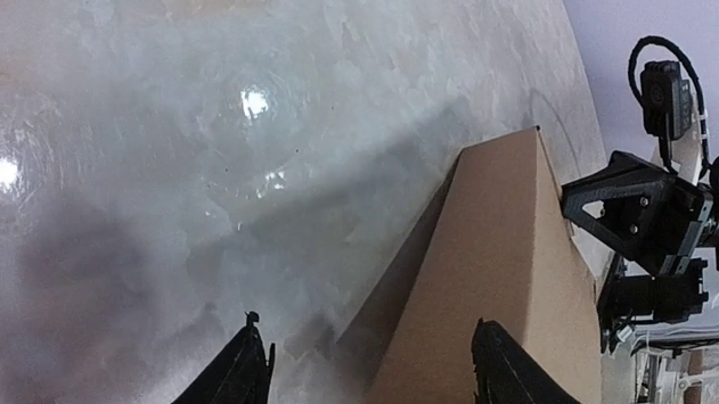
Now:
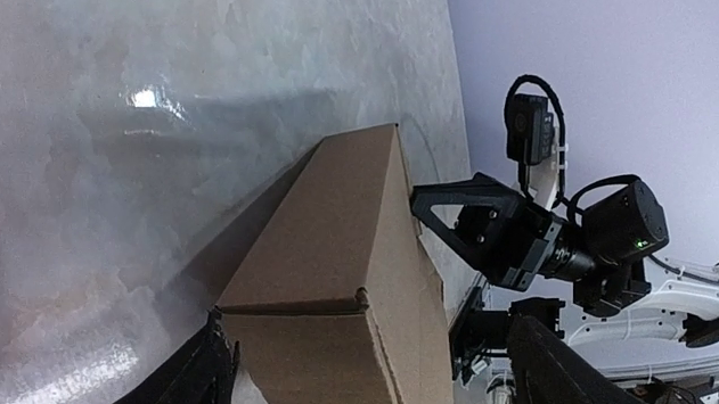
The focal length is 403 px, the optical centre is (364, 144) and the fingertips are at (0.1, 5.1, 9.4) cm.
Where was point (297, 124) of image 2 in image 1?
[438, 134]
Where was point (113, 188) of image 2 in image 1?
[263, 262]
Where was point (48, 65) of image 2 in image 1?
[161, 153]
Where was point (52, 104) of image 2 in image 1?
[178, 194]
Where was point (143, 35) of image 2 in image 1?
[257, 87]
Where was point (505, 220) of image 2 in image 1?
[656, 204]
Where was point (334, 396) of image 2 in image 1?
out of view
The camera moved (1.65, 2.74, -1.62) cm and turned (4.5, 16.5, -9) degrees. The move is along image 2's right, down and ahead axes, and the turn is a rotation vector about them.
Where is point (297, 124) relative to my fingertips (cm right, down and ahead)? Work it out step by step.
Same point in image 1: (438, 134)
Lens distortion: small
Without the rotation = (438, 134) rotated by (-4.5, -16.5, 9) degrees = (320, 168)
Shift in y = 168 − 124 = 44 px
Pixels from centre = 168 − 144 = 24 px
Depth = (focal length × move down − pixels from centre × move ahead) / shift = (403 × 2.74 − 24 × (-1.62)) / 44 = (1104.22 − (-38.88)) / 44 = 1143.1 / 44 = 26.0 cm
Right of the camera = (x − centre x) × depth / focal length = (297 − 364) × 26.0 / 403 = -4.3 cm
Down from the camera = (y − centre y) × depth / focal length = (124 − 144) × 26.0 / 403 = -1.3 cm
From the fingertips = (right, down, depth) − fingertips = (-4.3, -1.3, 26.0) − (0.1, 5.1, 9.4) = (-4.4, -6.4, 16.6) cm
Between the fingers? no
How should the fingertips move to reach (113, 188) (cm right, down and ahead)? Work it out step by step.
Same point in image 1: (263, 262)
Lens distortion: significant, but it mostly cancels in the depth
Without the rotation = (263, 262) rotated by (-4.5, -16.5, 9) degrees = (97, 286)
Shift in y = 286 − 188 = 98 px
Pixels from centre = 286 − 144 = 142 px
Depth = (focal length × move down − pixels from centre × move ahead) / shift = (403 × 2.74 − 142 × (-1.62)) / 98 = (1104.22 − (-230.04)) / 98 = 1334.26 / 98 = 13.6 cm
Right of the camera ≈ -9.8 cm
Down from the camera ≈ 1.7 cm
From the fingertips = (right, down, depth) − fingertips = (-9.8, 1.7, 13.6) − (0.1, 5.1, 9.4) = (-9.9, -3.4, 4.2) cm
Between the fingers? no
